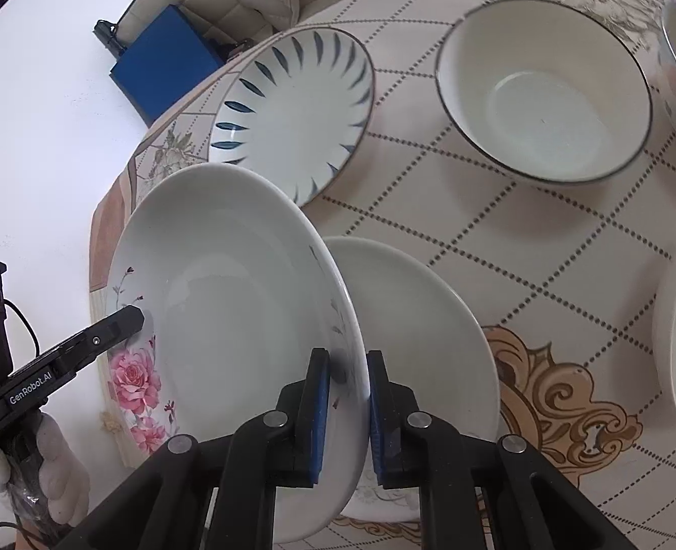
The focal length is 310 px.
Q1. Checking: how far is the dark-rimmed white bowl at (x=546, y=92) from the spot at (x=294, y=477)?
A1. ~235 millimetres

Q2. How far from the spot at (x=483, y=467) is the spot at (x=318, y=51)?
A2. ~312 millimetres

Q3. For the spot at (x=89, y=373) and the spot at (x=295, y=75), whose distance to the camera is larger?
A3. the spot at (x=89, y=373)

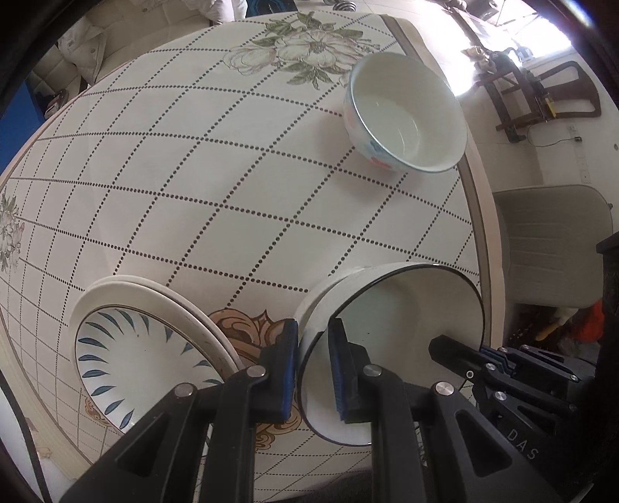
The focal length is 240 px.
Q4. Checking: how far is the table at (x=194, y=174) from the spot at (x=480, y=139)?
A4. ~1525 millimetres

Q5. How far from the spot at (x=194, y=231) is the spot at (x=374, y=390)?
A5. ~177 millimetres

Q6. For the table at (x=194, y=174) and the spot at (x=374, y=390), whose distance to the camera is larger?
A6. the table at (x=194, y=174)

